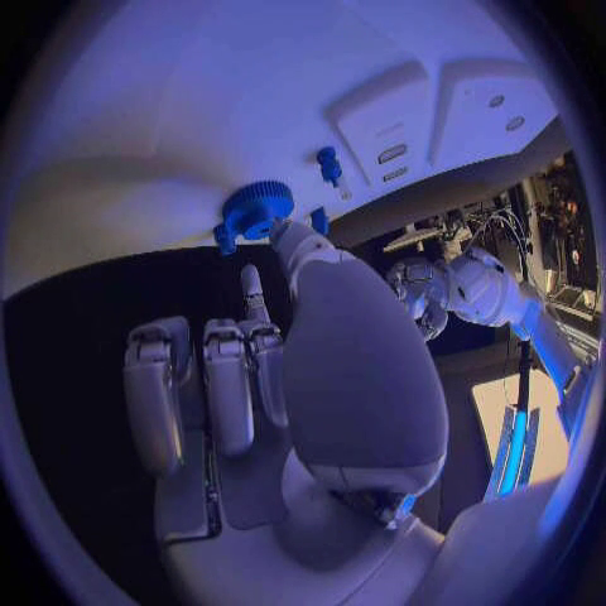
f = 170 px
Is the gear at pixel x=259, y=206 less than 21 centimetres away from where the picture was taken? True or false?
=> True.
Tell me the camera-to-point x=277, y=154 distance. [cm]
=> 8.6 centimetres.
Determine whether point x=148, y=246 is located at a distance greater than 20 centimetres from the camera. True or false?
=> False.
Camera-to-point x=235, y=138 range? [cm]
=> 6.4 centimetres.
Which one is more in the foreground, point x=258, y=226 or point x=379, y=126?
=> Point x=379, y=126.
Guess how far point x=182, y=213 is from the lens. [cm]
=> 10.1 centimetres.
